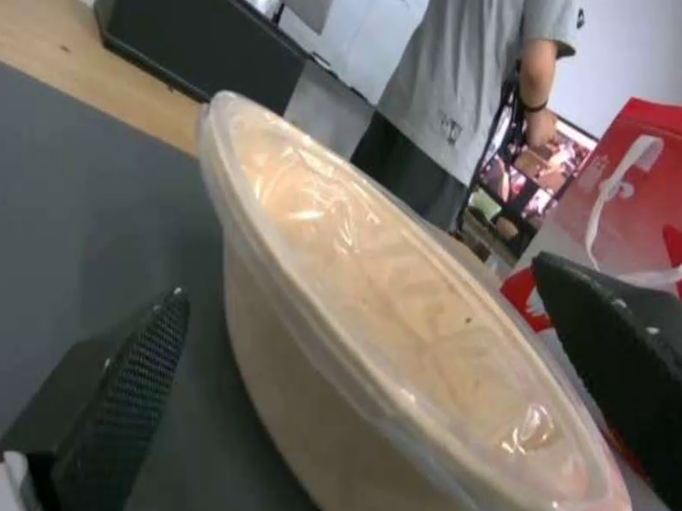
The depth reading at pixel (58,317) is 13.2 centimetres.
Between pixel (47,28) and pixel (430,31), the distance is 105.6 centimetres.
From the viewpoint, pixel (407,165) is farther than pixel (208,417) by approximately 104.3 centimetres.
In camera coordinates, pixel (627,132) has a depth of 52.4 centimetres.
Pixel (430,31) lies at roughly 118.3 centimetres from the camera.
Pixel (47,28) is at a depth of 30.9 centimetres.
